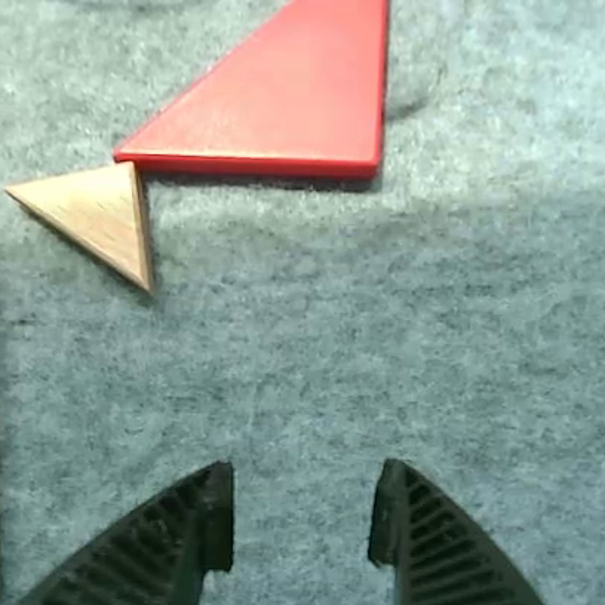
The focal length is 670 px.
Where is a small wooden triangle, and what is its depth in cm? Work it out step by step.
Location: (101, 215)
Opposite edges: (77, 244), (132, 163)
Span in the image = √((132 - 77)² + (244 - 163)²) = 98 px
Physical span ≈ 2.5 cm
Depth = focal length × physical span / span in the image = 670 × 2.5 / 98 = 17.1 cm
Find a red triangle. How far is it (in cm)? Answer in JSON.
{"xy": [285, 97], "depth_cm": 17.1}
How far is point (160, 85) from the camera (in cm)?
18.4
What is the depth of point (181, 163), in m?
0.172
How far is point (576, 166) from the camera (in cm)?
17.4
